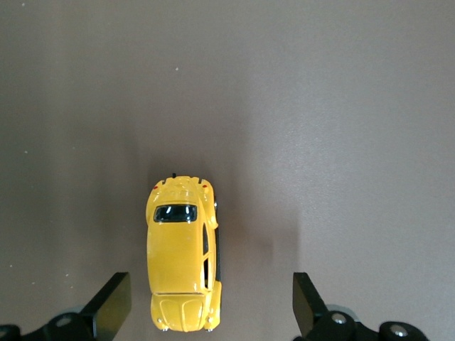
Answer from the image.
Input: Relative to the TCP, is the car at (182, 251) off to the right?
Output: No.
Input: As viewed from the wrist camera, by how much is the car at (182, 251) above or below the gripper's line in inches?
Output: Up by 0.7 in.
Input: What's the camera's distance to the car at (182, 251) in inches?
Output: Approx. 6.3 in.
